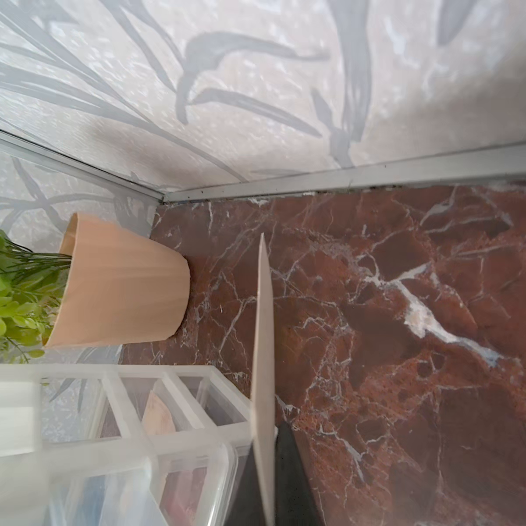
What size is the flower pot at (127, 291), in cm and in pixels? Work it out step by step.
Real size ≈ 17.4 cm
Edges: (67, 281), (187, 299)
Size in pixels = √((187 − 67)² + (299 − 281)²) = 121 px
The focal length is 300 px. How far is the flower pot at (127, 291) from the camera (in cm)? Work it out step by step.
Distance from the camera = focal length × real size / size in pixels = 300 × 17.4 / 121 = 43.1 cm
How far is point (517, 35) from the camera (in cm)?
15.2
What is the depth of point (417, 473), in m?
0.21
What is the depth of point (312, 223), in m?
0.34
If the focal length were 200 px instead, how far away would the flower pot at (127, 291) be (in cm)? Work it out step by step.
Distance from the camera = focal length × real size / size in pixels = 200 × 17.4 / 121 = 28.8 cm
